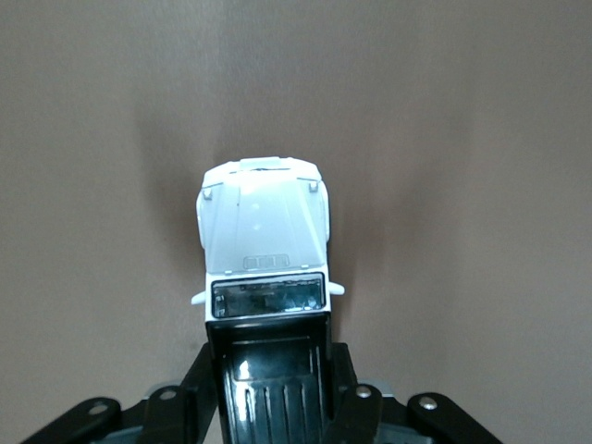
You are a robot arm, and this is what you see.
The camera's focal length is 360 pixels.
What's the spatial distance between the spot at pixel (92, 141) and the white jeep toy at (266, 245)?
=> 8.7 cm
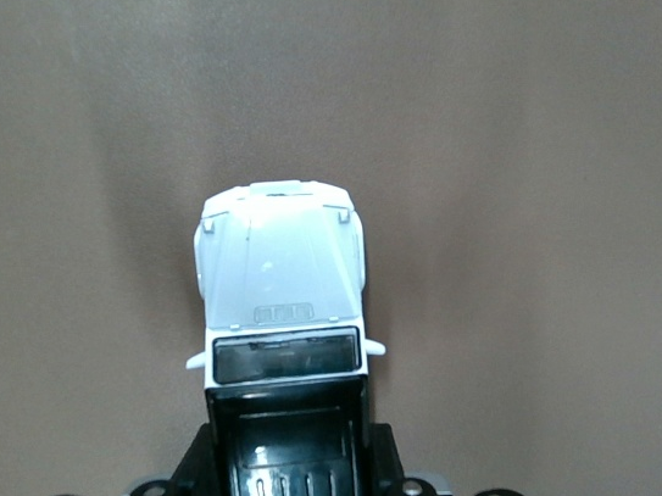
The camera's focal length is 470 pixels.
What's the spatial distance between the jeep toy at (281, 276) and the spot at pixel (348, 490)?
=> 6.3 cm
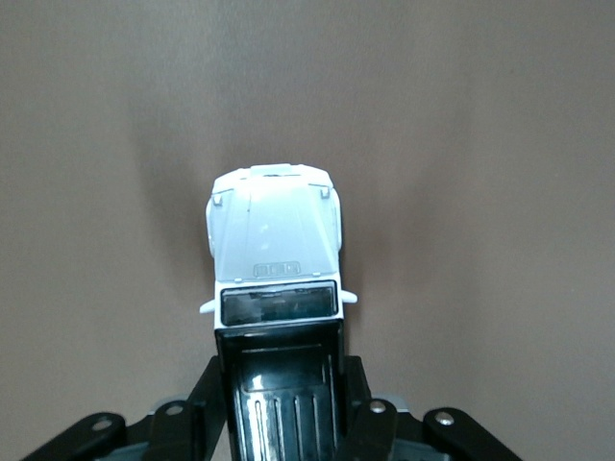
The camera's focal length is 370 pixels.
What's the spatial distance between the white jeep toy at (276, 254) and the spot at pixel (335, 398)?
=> 5.5 cm
